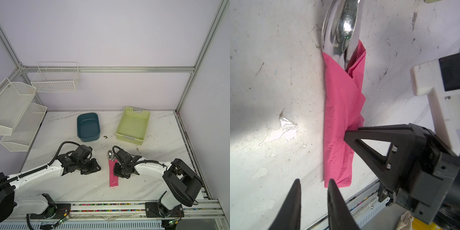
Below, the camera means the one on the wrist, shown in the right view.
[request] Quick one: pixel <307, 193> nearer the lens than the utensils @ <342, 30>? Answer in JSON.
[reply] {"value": false}
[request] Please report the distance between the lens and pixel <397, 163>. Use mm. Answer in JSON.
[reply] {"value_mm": 161}
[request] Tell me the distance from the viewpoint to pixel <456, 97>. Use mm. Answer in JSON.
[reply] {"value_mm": 150}
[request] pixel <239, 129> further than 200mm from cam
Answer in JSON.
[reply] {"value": false}
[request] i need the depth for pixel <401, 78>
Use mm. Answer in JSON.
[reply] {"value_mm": 292}
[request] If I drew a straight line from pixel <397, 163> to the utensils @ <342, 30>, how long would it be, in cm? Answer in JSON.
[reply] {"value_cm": 15.0}
